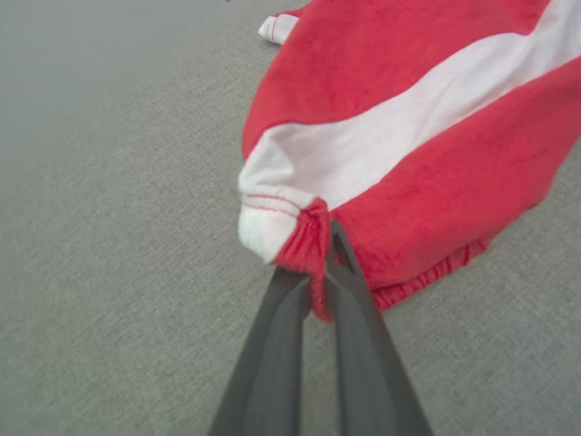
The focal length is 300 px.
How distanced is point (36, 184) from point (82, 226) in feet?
0.29

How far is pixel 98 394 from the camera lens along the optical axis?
5.91 inches

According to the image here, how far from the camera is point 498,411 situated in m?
0.10

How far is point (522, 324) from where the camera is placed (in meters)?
0.11

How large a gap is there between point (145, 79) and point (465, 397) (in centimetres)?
32.2

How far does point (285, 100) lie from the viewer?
0.11m

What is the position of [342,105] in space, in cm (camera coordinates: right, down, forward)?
(2.2, -4.7, 12.0)

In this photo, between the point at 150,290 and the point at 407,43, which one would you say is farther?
the point at 150,290

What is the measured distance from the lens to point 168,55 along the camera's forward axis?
0.28m

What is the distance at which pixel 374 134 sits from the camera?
0.12 m

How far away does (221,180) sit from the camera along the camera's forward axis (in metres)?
0.18

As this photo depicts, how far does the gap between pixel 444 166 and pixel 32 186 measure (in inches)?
11.83

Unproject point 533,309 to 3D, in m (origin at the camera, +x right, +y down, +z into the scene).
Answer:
(0.099, 0.038, 0.110)

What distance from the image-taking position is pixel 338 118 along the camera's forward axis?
118 millimetres

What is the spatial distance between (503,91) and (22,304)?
0.924 feet

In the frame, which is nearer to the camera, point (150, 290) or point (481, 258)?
point (481, 258)

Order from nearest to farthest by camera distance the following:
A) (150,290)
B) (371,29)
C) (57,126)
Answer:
1. (371,29)
2. (150,290)
3. (57,126)

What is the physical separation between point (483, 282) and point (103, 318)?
18.8 cm

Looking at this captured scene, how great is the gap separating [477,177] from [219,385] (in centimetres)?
13.7

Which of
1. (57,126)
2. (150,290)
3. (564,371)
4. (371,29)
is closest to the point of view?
(564,371)

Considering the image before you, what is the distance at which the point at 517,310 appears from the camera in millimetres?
112

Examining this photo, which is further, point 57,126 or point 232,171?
point 57,126

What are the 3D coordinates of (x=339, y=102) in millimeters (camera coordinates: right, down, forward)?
(21, -48, 120)
